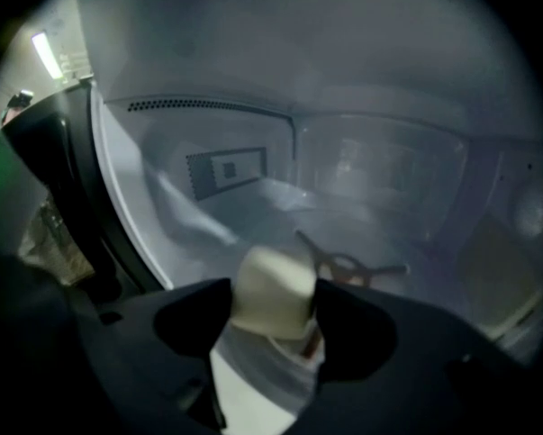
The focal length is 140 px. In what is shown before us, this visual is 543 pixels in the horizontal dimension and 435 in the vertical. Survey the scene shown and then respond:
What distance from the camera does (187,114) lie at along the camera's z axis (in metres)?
0.097

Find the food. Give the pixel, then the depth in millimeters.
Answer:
(272, 303), 78 millimeters

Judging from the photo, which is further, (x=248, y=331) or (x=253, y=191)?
(x=253, y=191)

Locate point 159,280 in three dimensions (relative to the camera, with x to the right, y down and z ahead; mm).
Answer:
(-127, 73, 120)

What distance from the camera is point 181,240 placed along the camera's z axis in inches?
4.99

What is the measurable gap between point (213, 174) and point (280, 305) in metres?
0.161

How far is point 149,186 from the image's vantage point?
89 millimetres

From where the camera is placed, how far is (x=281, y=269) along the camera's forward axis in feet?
0.273

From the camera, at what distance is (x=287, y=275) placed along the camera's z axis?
82 millimetres

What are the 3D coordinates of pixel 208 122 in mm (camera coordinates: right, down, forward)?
(-68, -103, 121)

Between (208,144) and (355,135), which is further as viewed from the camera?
(355,135)

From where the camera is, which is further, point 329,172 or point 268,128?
point 329,172

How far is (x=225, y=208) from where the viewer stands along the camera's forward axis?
0.186 meters

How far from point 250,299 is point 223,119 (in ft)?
0.600

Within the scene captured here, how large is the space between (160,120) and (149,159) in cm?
3.5

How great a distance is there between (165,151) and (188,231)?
0.086m

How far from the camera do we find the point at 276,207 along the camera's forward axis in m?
0.261

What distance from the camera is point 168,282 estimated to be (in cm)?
12.4
